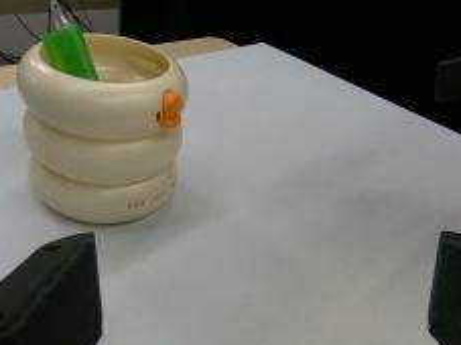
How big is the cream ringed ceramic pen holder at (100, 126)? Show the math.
Actual span ≈ 12.8 cm
Opposite edges: (102, 35), (102, 222)
Apparent span = 222 − 35 = 187 px
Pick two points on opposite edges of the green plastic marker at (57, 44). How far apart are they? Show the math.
Actual span ≈ 2.4 cm
Opposite edges: (44, 49), (83, 35)
Apparent span = √((83 − 44)² + (49 − 35)²) = 41 px
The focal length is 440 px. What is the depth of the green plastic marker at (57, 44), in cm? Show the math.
Distance from the camera = focal length × actual span / apparent span = 440 × 2.4 / 41 = 25.8 cm
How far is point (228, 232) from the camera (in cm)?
31.8
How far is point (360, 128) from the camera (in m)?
0.495
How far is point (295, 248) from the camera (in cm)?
31.8
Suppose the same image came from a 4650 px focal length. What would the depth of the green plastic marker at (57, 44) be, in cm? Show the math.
Distance from the camera = focal length × actual span / apparent span = 4650 × 2.4 / 41 = 272.2 cm
